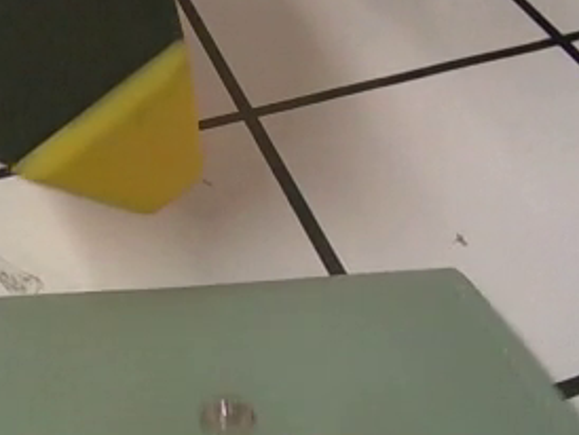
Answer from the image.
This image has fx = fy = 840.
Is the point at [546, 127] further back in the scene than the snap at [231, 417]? Yes
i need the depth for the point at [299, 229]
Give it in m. 0.203
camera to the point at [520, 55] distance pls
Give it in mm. 252
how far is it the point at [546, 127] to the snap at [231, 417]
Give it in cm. 13.6
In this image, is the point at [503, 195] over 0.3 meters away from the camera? No
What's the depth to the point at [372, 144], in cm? 22.3
